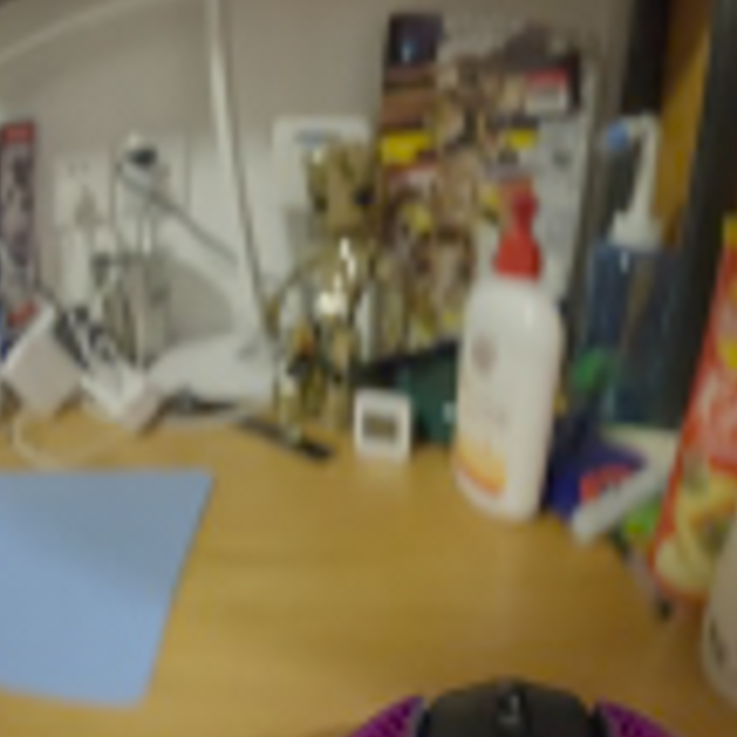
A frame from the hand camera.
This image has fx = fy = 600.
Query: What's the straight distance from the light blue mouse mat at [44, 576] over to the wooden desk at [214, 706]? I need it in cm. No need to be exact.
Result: 16 cm
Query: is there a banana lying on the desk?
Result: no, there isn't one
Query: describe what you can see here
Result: it's a blurry view of a cluttered wooden desk against a wall, with a flat blue sheet on the left and a white bottle with a red pump on the right. behind them are a shiny gold figure, a colourful picture, and some plugs and cables. a black and purple object pokes in at the bottom edge.
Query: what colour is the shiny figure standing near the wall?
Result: the figure is gold.
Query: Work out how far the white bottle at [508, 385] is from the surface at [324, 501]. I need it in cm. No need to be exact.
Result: 15 cm
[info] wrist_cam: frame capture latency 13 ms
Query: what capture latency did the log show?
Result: 13 ms
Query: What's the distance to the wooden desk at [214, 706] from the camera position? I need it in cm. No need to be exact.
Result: 24 cm
